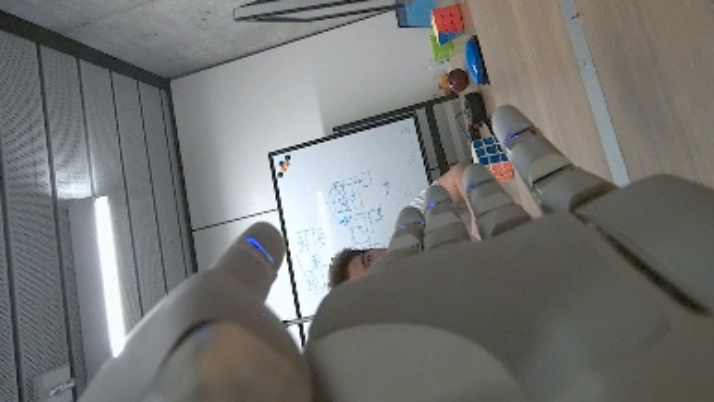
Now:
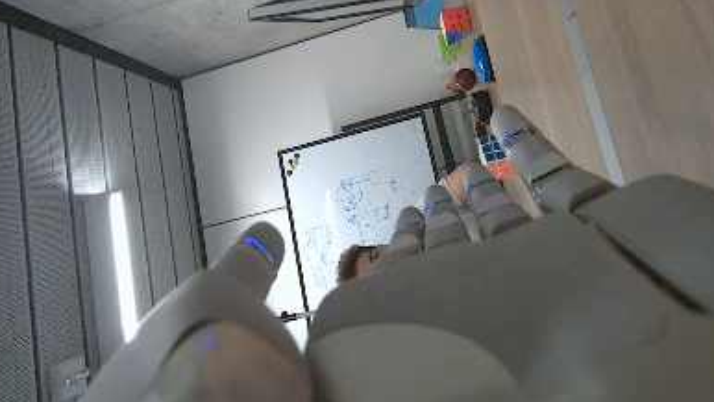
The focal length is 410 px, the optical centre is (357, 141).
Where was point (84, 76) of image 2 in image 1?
[67, 77]
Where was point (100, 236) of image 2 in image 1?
[86, 241]
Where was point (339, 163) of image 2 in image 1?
[330, 165]
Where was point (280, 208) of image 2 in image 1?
[272, 210]
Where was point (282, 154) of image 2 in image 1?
[272, 156]
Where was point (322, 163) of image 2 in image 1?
[314, 165]
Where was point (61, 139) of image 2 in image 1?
[45, 142]
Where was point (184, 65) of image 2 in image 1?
[172, 66]
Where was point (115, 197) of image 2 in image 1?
[101, 200]
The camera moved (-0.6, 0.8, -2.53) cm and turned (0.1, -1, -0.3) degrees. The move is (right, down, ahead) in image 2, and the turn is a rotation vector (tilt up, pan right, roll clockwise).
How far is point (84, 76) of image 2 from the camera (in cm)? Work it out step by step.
Same point in image 1: (67, 77)
Lens distortion: small
Corrected for the turn = (67, 77) rotated by (-0.1, 1, 0.3) degrees = (78, 77)
Shift in x = 78 - 84 = -6 px, too small to triangulate
Depth by eye ≈ 186.7 cm
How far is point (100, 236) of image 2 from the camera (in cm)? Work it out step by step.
Same point in image 1: (86, 241)
Lens distortion: small, but non-square pixels can throw off triangulation
Depth by eye ≈ 171.4 cm
